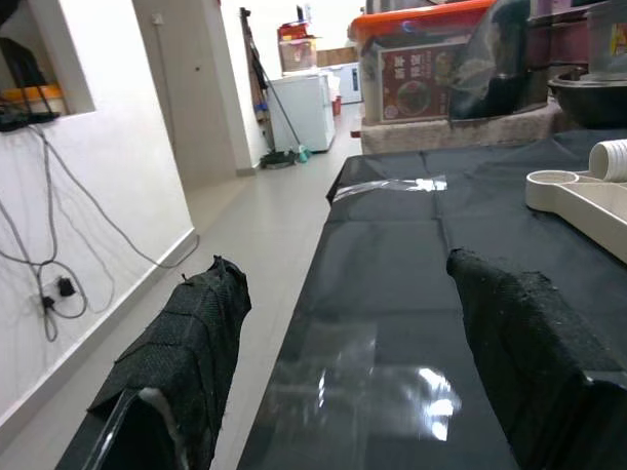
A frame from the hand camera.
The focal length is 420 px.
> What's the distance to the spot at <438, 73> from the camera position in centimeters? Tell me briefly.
111.6 cm.
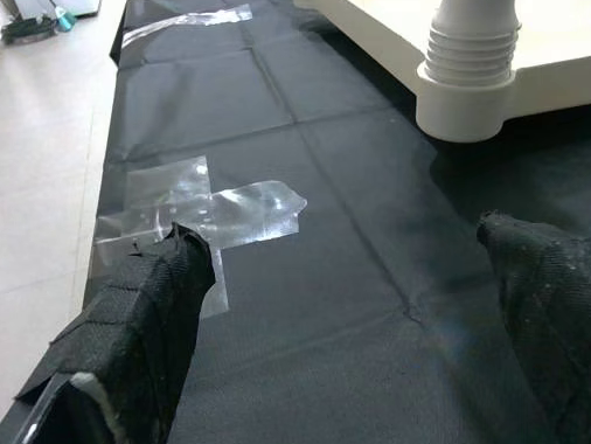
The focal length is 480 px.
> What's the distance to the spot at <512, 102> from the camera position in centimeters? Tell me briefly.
27.6 cm.
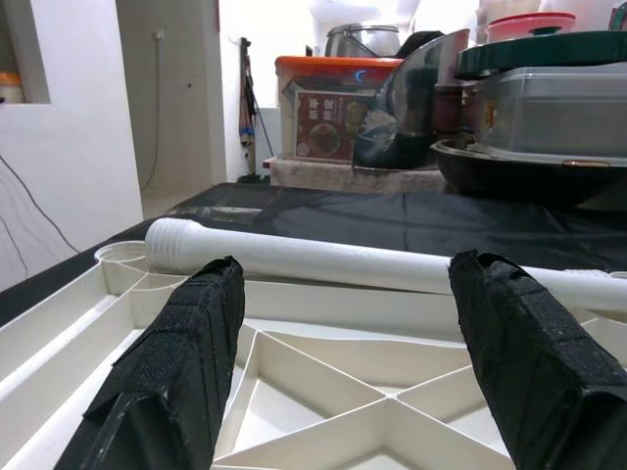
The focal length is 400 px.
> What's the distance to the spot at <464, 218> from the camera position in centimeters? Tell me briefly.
64.8 cm.
